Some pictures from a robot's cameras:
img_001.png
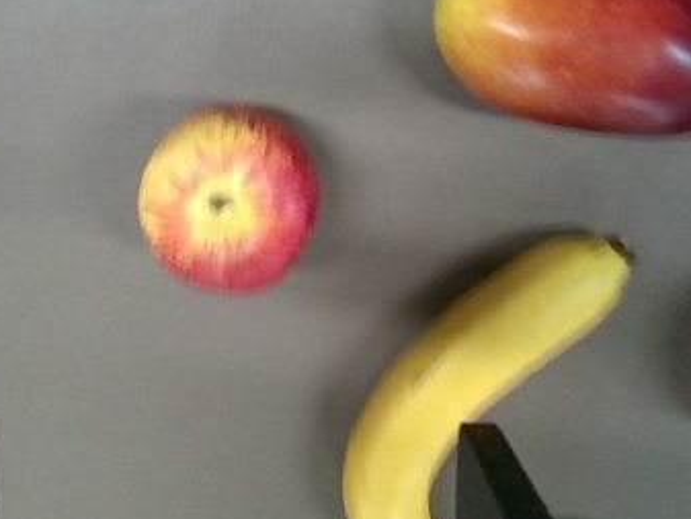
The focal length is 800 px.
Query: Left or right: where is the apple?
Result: left
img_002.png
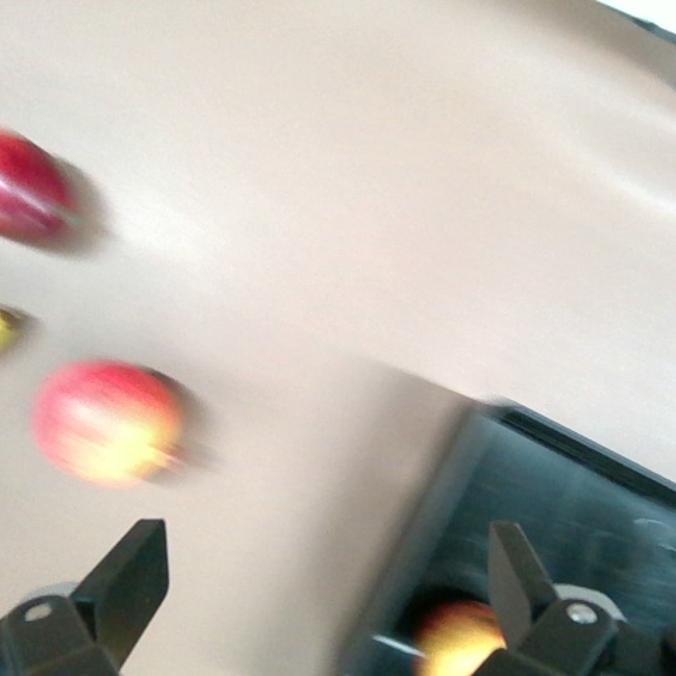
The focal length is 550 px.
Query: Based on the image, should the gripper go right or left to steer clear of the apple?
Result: left
